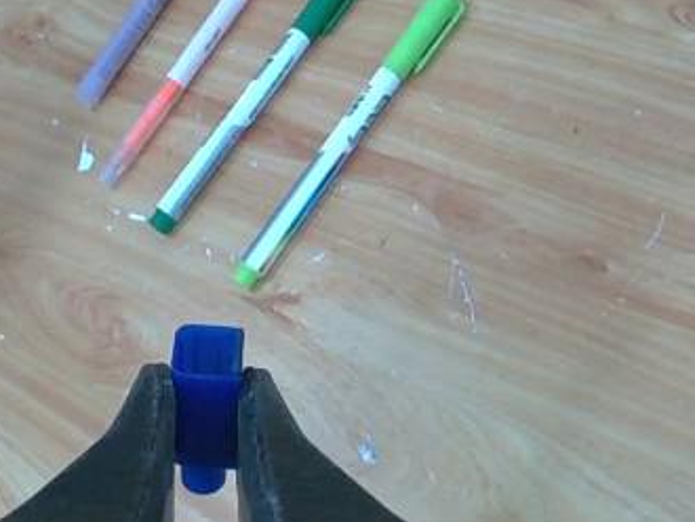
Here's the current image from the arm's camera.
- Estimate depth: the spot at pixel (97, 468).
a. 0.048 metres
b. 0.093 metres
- b
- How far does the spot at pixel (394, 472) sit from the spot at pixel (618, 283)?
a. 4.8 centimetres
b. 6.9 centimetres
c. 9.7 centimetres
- c
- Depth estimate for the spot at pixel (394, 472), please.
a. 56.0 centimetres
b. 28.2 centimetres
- b
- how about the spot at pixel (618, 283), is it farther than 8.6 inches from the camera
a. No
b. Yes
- b
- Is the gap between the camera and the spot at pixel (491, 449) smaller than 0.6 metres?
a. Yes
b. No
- a
